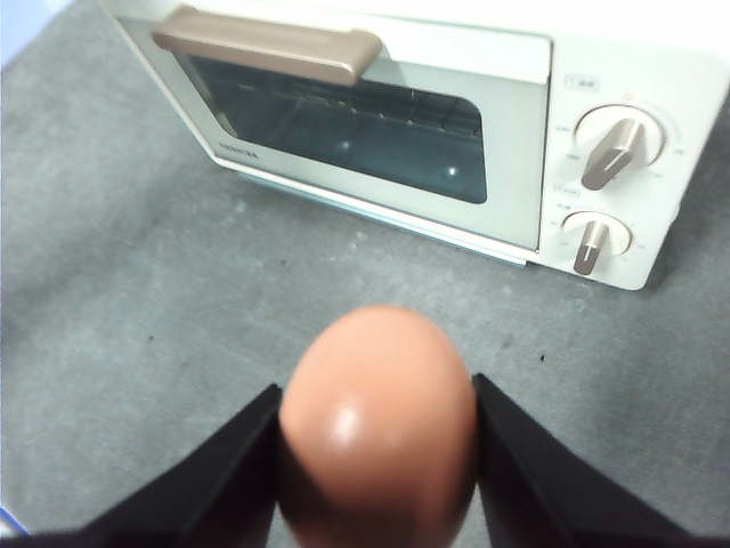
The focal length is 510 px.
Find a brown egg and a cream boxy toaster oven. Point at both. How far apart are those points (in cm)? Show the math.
Brown egg: pixel (379, 410), depth ≈ 8.7 cm
Cream boxy toaster oven: pixel (516, 131), depth ≈ 25.7 cm
Difference across the image ≈ 11.7 cm
Depth difference = 25.7 - 8.7 = 17.0 cm
Straight-line distance = √(difference across the image² + depth difference²) = √(11.7² + 17.0²) = 20.6 cm
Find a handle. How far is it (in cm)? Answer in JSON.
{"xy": [317, 54], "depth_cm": 24.1}
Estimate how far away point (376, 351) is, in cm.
9.4
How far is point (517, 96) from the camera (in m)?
0.24
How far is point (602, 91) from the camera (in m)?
0.21
